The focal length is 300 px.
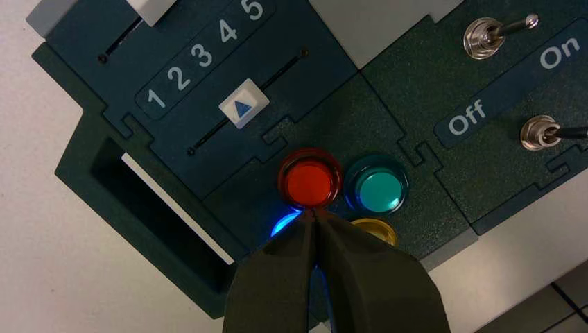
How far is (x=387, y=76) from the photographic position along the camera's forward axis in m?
0.13

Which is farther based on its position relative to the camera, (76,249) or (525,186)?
(76,249)

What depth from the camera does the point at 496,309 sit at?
0.27 metres

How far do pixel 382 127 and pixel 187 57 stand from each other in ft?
0.30

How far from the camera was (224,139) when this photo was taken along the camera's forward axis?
14.0 centimetres

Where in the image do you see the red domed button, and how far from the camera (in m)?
[308, 182], 0.138 m

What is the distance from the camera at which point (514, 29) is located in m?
0.11

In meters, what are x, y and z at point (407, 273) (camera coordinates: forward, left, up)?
(0.078, -0.030, -0.028)

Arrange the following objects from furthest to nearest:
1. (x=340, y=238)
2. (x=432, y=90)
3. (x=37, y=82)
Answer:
(x=37, y=82), (x=432, y=90), (x=340, y=238)

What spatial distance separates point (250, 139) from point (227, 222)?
0.149 ft

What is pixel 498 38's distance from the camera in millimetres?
122

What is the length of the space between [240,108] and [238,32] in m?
0.03

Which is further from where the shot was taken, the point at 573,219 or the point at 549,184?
the point at 573,219

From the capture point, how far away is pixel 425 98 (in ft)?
0.44

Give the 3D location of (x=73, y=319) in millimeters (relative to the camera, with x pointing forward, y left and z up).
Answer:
(278, 206, -143)

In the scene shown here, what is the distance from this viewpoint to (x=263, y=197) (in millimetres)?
149

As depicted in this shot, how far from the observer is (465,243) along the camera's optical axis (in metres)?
0.16

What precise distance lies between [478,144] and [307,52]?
9.1cm
